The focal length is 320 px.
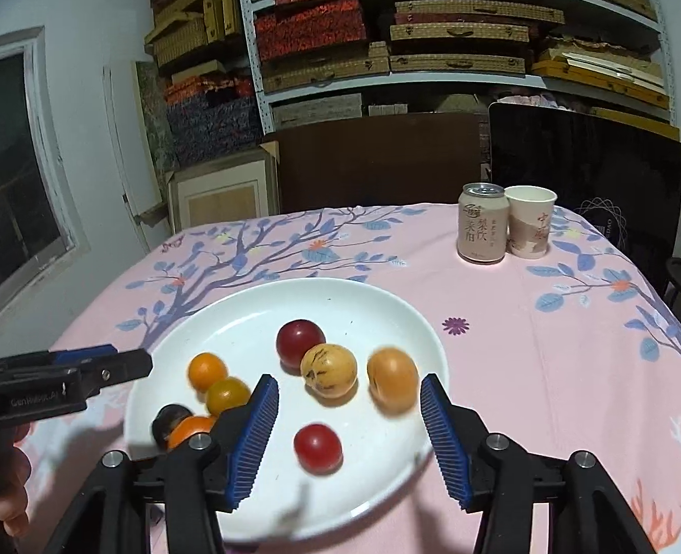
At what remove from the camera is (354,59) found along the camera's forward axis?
3.319 feet

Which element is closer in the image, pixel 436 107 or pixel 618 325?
pixel 618 325

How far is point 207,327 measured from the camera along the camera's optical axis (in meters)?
0.298

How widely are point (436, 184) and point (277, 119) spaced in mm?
737

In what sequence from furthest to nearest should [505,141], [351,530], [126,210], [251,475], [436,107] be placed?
[126,210] → [436,107] → [505,141] → [351,530] → [251,475]

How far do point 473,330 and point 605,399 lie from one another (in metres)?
0.140

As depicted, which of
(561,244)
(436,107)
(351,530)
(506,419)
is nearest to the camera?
(351,530)

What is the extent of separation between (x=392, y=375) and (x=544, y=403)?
0.401 ft

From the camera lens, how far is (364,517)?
5.70 inches

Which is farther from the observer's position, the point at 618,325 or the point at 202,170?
the point at 202,170

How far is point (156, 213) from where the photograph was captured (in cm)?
143.8

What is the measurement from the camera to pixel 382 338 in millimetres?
265

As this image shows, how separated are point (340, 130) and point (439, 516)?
50.11 inches

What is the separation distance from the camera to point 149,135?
1295 millimetres

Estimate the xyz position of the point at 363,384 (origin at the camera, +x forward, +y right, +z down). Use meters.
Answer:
(0.233, 0.017, 0.083)

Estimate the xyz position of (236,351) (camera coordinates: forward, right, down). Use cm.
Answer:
(28.6, -10.1, 7.0)

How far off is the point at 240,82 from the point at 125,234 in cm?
104.3

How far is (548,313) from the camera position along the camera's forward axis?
0.265 meters

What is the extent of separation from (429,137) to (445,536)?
48.28 inches

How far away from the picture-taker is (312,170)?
4.137 ft

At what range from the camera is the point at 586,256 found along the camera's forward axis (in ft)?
1.084

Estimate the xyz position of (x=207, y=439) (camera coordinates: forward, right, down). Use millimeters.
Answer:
(73, -37, 44)

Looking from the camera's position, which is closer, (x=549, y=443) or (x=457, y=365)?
(x=549, y=443)
